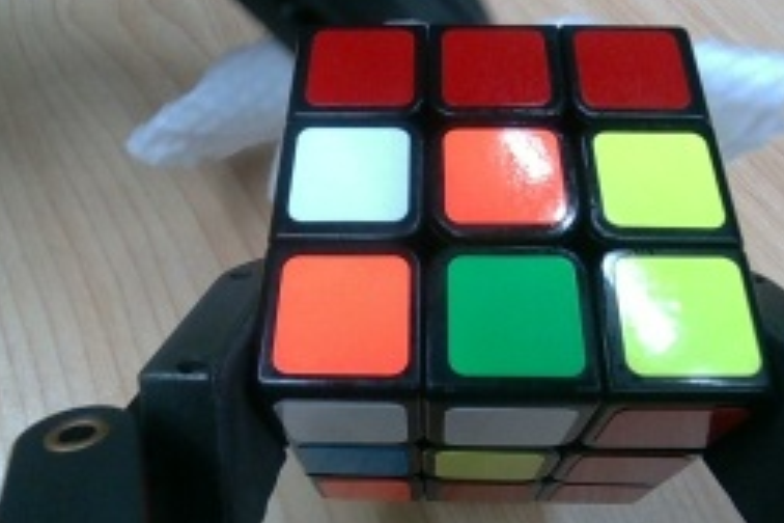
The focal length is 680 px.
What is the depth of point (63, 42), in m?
0.21
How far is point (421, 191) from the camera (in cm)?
7.2
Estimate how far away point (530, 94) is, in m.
0.08
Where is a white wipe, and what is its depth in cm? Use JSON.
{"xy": [225, 119], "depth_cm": 12.8}
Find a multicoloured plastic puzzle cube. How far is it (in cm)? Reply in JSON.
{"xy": [514, 353], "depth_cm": 6.3}
